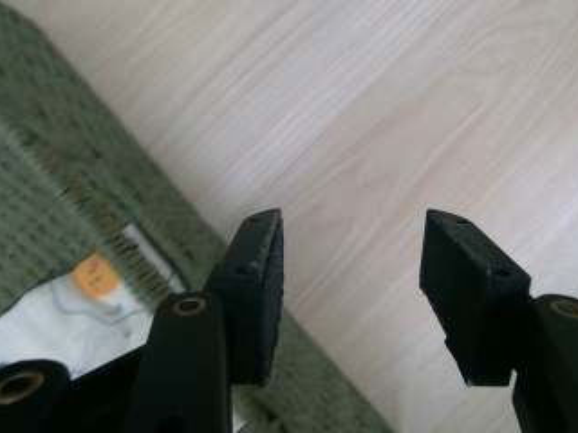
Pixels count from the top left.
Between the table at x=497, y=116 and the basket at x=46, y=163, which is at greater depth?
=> the table
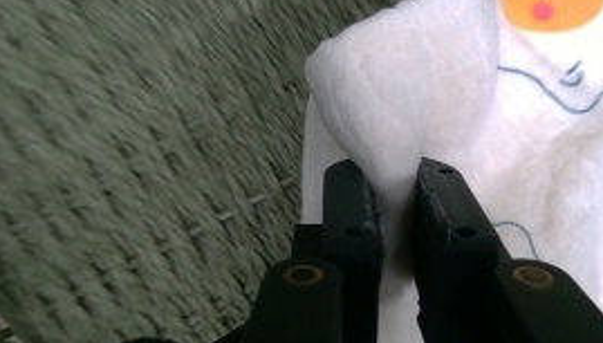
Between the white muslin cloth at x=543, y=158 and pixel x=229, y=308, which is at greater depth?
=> pixel x=229, y=308
